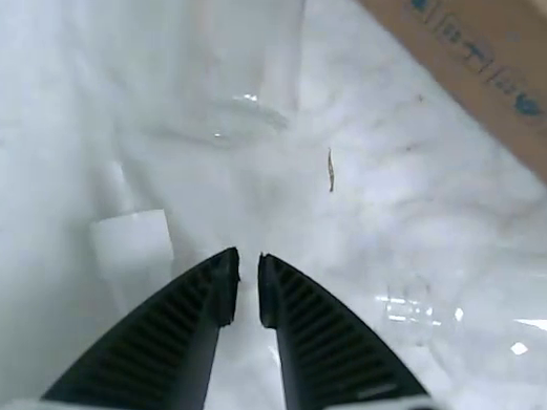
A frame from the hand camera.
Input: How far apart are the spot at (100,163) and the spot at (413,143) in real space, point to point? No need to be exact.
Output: 11 cm
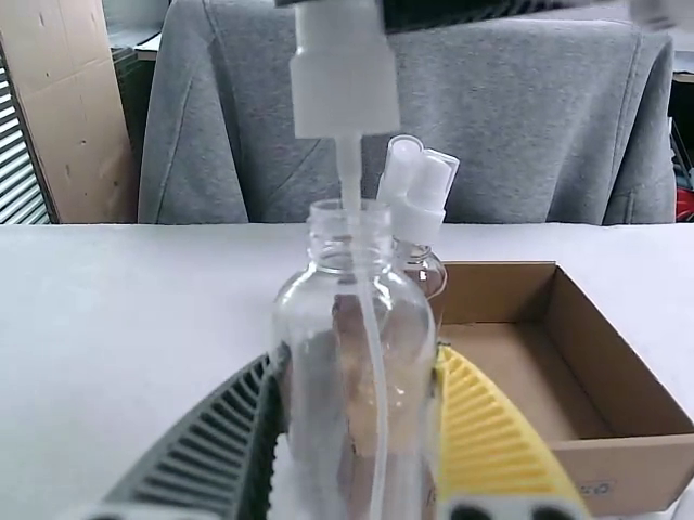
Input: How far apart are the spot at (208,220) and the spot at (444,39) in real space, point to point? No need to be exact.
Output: 31 cm
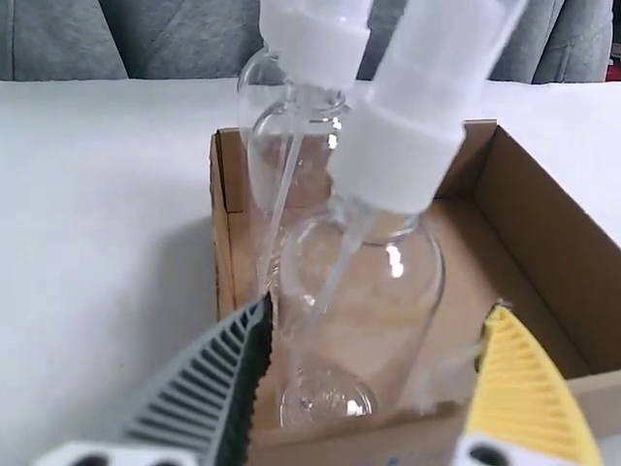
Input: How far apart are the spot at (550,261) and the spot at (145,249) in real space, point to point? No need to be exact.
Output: 24 cm
